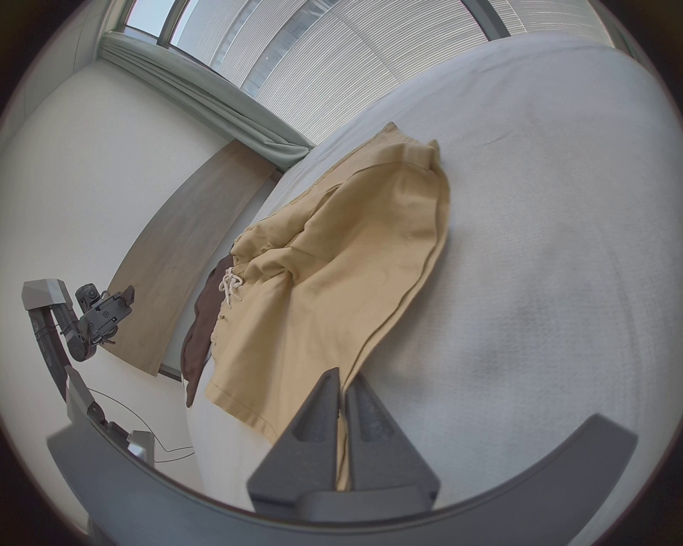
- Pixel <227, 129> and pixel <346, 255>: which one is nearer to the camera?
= pixel <346, 255>
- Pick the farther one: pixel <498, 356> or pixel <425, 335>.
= pixel <425, 335>
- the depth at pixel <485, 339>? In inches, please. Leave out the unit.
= 2.5
